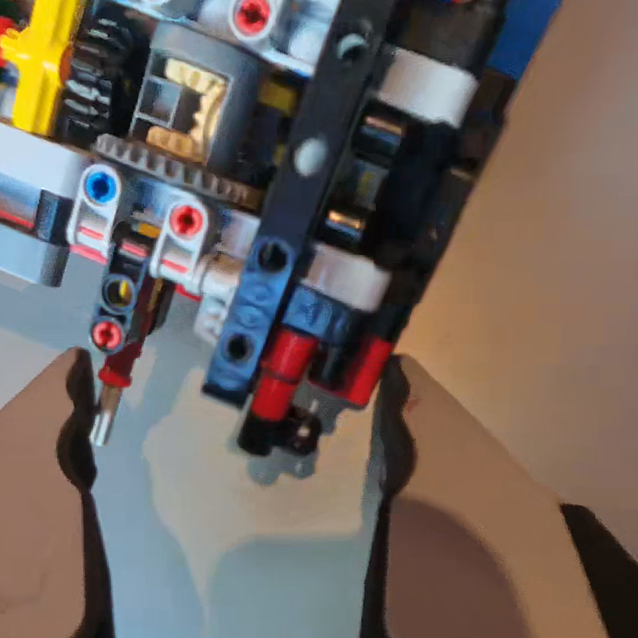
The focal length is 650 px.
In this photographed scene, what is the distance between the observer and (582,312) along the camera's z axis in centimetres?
16.2

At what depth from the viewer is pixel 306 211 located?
10.7cm

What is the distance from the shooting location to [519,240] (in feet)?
0.545

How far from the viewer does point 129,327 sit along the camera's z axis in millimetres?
122

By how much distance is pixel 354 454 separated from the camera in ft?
0.506

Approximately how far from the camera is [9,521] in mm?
80

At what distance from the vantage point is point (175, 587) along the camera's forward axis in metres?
0.147

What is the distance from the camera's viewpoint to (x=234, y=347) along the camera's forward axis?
0.383ft

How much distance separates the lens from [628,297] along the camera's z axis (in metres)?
0.162
